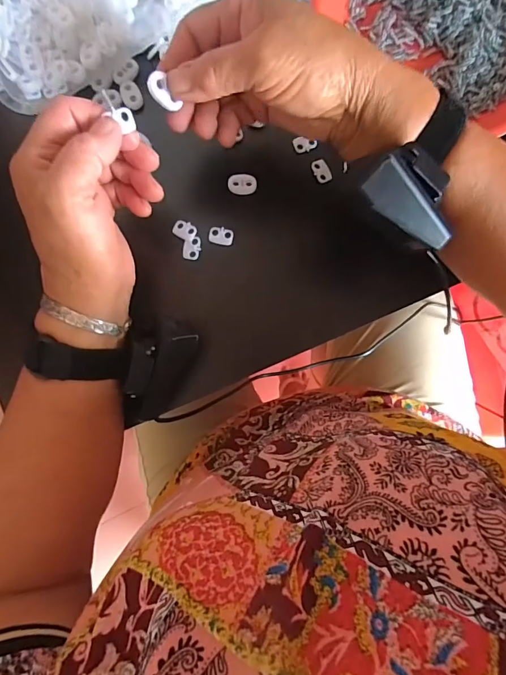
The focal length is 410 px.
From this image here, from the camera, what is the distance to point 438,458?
222 millimetres

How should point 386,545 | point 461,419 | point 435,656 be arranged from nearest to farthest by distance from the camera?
point 435,656, point 386,545, point 461,419

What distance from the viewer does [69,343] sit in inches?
9.49

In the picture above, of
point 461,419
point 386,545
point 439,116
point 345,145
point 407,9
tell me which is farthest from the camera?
point 461,419

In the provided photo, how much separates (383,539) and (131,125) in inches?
10.07

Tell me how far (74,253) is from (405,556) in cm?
22.4

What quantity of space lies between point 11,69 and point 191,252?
0.18m

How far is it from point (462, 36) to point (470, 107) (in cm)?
5.6

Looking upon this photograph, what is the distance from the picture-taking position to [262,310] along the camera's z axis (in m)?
0.42

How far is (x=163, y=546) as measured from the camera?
0.736 ft

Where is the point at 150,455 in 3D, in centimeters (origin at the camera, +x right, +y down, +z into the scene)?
(-12.3, 14.2, 49.3)

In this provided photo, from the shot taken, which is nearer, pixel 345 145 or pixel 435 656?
pixel 435 656

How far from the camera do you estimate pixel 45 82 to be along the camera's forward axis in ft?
0.99

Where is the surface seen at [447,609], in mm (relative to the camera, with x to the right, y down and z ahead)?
(79, 111, 167)

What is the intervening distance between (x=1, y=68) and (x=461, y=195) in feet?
1.07

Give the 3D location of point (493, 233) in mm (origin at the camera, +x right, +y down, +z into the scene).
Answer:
(144, -62, 246)

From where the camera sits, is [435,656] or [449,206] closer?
[435,656]

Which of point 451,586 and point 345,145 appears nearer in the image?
point 451,586

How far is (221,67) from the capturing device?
0.22 m

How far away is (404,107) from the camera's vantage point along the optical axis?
225 millimetres

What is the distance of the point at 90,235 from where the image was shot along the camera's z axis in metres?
0.22

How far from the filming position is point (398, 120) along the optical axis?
22.7 cm

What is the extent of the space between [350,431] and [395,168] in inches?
6.49
